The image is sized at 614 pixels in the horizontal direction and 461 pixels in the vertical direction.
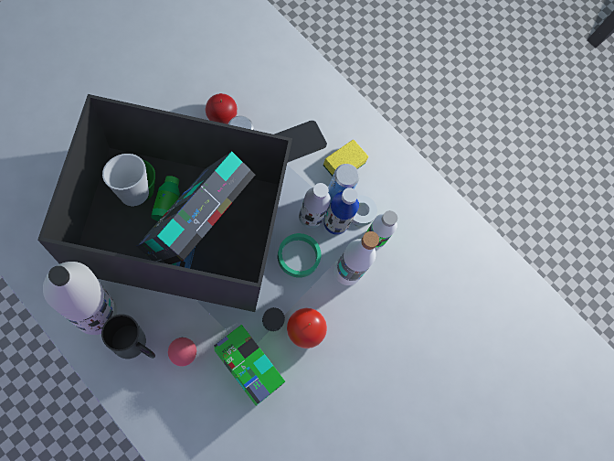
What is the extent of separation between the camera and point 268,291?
1.338m

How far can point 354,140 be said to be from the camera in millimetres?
1438

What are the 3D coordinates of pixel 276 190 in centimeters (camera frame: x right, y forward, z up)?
(-6.9, 141.0, 8.9)

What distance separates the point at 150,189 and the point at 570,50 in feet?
6.697

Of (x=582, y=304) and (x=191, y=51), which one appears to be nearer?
(x=191, y=51)

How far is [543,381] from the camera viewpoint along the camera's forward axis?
1.350 meters

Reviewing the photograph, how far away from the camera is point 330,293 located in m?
1.354

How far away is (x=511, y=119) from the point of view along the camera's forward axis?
2497 mm

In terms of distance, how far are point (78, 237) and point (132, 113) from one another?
28.9 cm

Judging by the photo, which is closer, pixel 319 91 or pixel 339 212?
pixel 339 212

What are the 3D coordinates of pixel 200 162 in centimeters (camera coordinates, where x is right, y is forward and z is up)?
(-23.4, 137.9, 14.9)

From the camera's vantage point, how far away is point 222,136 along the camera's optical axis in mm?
1245

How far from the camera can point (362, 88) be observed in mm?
2461

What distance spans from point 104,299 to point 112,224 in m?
0.243

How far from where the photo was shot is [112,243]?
1325 millimetres

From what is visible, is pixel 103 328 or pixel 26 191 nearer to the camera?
pixel 103 328

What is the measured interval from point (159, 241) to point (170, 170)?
332mm
